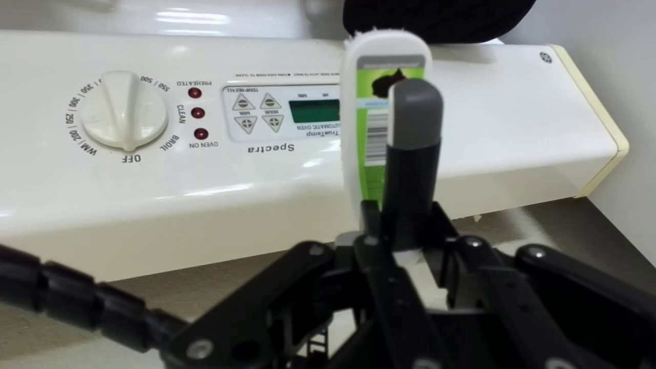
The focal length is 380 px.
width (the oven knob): 2.0 inches.
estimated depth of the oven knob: 8.9 inches.
